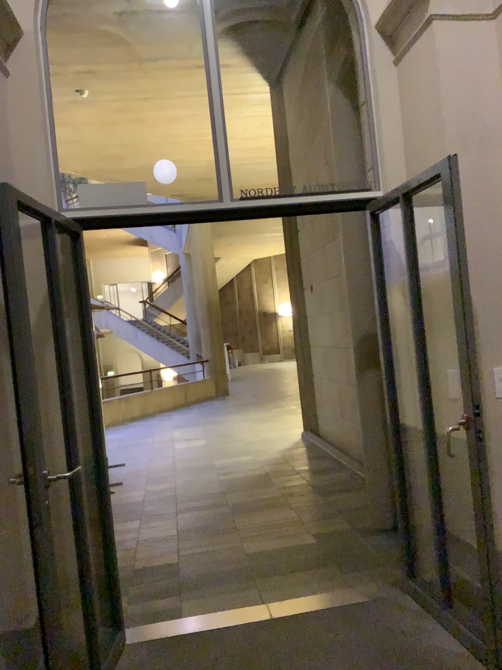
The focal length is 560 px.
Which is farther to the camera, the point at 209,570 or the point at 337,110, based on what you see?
the point at 337,110

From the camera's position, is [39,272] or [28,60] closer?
[39,272]

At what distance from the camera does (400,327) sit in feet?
9.47

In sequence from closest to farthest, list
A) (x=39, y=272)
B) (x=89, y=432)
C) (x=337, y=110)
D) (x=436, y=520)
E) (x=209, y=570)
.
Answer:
(x=39, y=272) → (x=89, y=432) → (x=436, y=520) → (x=209, y=570) → (x=337, y=110)

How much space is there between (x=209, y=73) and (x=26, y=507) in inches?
94.0

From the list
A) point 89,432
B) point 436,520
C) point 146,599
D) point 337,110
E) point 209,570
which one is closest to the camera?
point 89,432

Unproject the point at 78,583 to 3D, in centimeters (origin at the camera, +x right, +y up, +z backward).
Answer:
(-74, -110, -241)

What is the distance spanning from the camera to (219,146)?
305 cm

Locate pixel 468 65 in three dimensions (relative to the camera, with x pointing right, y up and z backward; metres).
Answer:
(1.06, 1.27, -2.70)

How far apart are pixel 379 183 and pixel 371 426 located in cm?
179

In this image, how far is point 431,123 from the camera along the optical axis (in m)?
2.72

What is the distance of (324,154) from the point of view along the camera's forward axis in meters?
4.37

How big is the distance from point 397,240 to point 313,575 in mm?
2007

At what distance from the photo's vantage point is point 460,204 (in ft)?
8.55

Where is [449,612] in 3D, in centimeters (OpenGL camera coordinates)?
(94, -134, -263)

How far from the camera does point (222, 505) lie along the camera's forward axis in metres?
4.74

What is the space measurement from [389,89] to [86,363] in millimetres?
2200

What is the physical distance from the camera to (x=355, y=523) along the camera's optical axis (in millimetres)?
4102

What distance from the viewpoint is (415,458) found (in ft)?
10.1

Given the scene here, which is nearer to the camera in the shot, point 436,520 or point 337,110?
point 436,520

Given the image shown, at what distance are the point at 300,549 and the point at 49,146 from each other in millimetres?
2889

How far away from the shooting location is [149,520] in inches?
178

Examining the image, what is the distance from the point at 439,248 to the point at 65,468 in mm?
2127
